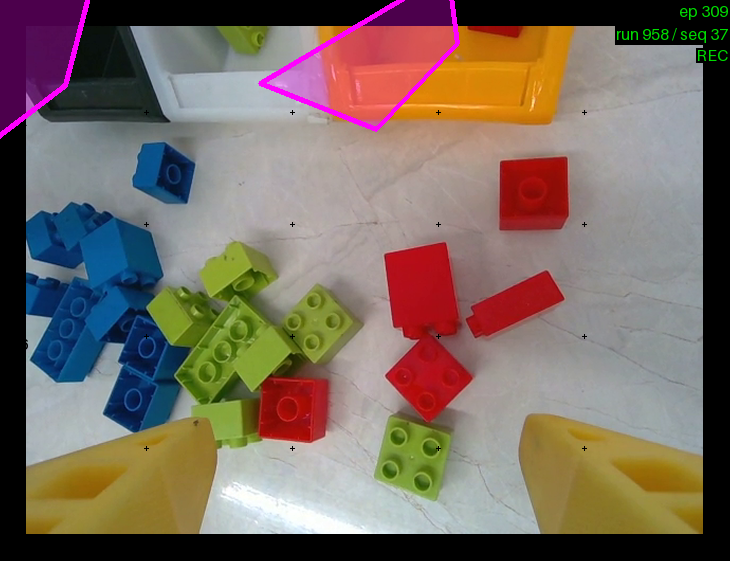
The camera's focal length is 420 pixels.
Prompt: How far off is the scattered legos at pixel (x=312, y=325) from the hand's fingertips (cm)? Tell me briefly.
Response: Around 14 cm, I'd say.

